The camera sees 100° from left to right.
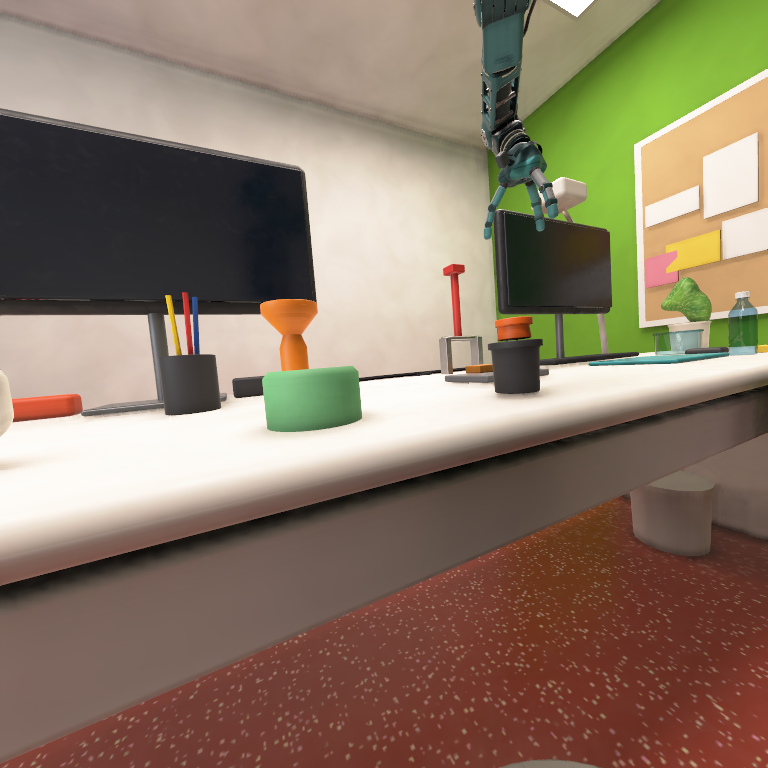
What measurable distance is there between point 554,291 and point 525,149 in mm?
669

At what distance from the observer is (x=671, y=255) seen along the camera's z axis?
2.09 m

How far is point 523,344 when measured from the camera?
40.8 centimetres

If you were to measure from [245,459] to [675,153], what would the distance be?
3.07 m

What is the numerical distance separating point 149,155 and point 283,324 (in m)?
0.52

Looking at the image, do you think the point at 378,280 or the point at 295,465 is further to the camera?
the point at 378,280

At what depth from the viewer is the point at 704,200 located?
192.6cm

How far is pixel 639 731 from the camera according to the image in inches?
26.56

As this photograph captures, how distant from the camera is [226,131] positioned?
2349 mm

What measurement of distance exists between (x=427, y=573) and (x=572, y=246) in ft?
4.62

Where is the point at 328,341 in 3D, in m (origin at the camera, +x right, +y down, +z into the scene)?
(-0.473, -0.362, 2.718)

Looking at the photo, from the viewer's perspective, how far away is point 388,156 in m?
2.92

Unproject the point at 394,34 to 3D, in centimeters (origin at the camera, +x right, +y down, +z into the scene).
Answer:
(7.0, -233.4, 212.9)

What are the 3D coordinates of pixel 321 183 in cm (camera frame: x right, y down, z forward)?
(-52.2, -167.4, 266.2)

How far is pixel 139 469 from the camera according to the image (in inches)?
8.21

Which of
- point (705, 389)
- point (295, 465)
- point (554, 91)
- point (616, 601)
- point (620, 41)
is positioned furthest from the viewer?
point (554, 91)

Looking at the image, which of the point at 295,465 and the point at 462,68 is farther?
the point at 462,68

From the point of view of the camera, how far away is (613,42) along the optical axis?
2.30m

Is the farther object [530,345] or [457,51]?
[457,51]

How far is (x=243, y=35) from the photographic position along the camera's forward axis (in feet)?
6.76

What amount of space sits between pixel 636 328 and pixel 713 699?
7.434 feet

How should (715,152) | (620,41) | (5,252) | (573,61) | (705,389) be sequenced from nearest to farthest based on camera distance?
(705,389) < (5,252) < (715,152) < (620,41) < (573,61)

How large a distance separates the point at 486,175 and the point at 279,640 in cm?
419.1
